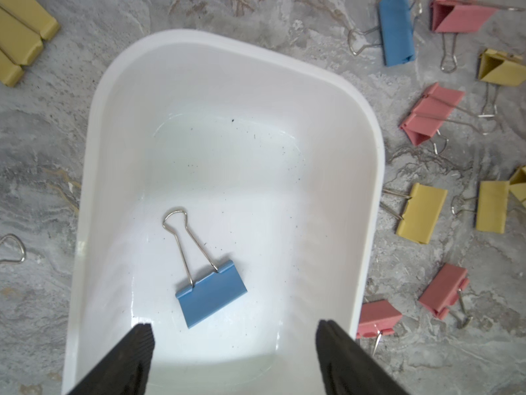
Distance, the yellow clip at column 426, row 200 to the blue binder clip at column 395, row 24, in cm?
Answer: 14.7 centimetres
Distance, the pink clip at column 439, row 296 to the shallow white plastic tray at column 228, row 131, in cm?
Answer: 26.2 centimetres
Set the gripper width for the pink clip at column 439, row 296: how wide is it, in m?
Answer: 0.032 metres
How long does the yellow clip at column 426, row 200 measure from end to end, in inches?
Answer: 2.0 inches
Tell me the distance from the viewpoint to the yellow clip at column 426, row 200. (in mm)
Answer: 209 millimetres
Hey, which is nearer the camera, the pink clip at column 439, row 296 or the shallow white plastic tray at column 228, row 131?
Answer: The shallow white plastic tray
